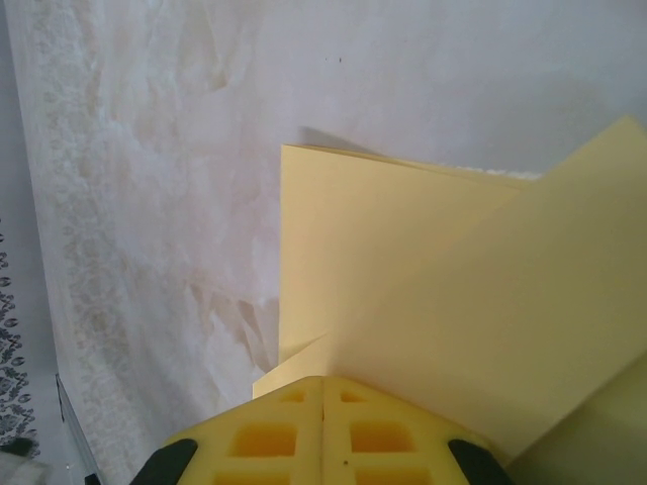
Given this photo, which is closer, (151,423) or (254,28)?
(254,28)

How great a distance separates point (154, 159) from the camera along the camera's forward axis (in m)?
0.162

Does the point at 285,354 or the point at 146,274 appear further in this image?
the point at 146,274

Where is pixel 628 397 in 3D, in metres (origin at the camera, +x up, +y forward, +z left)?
(-0.019, 0.050, -0.039)

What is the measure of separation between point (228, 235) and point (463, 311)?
0.265 ft

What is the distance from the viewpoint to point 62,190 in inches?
12.72

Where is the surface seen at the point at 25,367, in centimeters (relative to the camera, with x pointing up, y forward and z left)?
(-16.4, 53.5, 40.5)

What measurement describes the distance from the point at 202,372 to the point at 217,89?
104mm

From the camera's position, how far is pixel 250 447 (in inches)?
2.67

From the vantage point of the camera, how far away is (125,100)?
0.178 m

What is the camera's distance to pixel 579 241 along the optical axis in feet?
0.164

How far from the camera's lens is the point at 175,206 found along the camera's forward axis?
152 millimetres

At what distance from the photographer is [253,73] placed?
103 mm

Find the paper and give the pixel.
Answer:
(404, 263)

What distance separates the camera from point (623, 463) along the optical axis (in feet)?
0.171

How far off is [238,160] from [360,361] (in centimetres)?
6.6

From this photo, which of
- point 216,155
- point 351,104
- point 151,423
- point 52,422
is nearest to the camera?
point 351,104

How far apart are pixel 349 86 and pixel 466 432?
6.7 centimetres
